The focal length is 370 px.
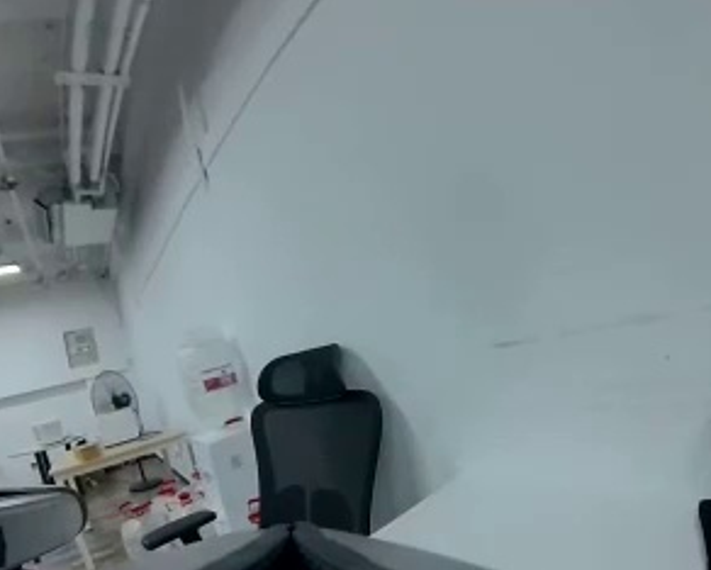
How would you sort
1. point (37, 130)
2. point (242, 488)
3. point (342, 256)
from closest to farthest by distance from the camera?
point (342, 256) → point (242, 488) → point (37, 130)

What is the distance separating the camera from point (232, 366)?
1.572m

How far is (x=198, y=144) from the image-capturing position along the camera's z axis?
169.4 centimetres

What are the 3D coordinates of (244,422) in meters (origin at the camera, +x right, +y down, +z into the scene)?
(-0.491, 0.615, 1.513)

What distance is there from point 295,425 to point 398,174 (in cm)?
75.6

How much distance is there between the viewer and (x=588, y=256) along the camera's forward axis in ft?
1.910

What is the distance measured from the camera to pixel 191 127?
1.753 metres

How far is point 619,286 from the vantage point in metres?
0.546

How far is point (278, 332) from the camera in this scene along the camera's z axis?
1328mm

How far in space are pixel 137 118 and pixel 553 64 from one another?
9.753 ft

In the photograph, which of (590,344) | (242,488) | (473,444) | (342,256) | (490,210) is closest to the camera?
(590,344)

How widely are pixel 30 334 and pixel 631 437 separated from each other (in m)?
5.643

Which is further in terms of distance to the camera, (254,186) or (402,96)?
(254,186)

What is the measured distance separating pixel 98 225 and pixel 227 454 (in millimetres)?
2731

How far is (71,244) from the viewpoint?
3.057 metres

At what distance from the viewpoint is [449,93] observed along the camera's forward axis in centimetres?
73.7

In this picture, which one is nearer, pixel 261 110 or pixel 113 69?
pixel 261 110

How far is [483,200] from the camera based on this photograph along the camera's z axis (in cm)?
71.7

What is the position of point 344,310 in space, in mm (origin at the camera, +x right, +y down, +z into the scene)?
(-30, 72, 1047)

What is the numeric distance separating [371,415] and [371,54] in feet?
2.985

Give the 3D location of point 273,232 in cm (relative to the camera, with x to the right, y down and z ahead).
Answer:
(-28.4, -18.9, 128.0)

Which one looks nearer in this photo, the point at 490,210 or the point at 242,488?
the point at 490,210

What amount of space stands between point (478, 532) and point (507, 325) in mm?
385
